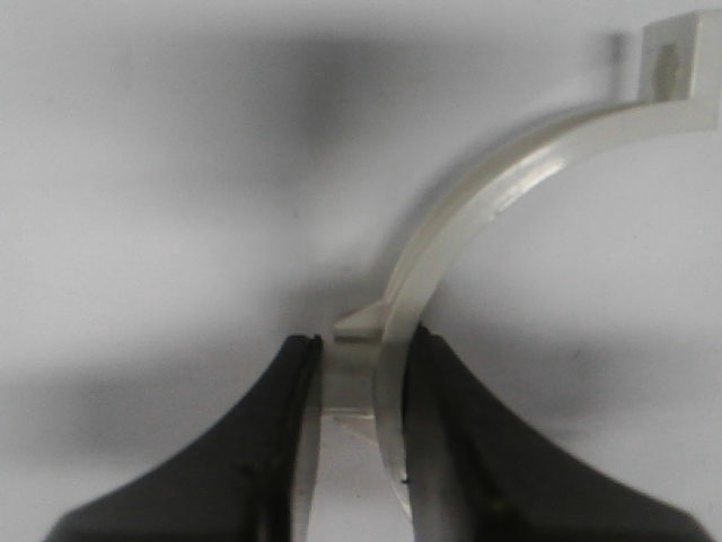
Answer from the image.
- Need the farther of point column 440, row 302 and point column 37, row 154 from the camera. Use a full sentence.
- Between point column 440, row 302 and point column 37, row 154, the more distant from the lens is point column 440, row 302.
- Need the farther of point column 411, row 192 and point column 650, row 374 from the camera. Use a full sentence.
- Between point column 411, row 192 and point column 650, row 374, the more distant from the lens is point column 650, row 374.
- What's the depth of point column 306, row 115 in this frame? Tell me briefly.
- Point column 306, row 115 is at a depth of 123 mm.
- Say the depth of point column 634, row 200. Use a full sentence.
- In camera coordinates, point column 634, row 200 has a depth of 139 mm.
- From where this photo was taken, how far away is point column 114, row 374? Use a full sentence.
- The range from the camera to point column 114, row 374 is 129 mm.
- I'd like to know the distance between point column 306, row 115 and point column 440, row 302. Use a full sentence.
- Measured in 3D, the distance from point column 306, row 115 to point column 440, row 302 is 55 mm.
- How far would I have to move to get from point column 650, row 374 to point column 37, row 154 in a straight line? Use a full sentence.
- The distance of point column 650, row 374 from point column 37, row 154 is about 159 mm.
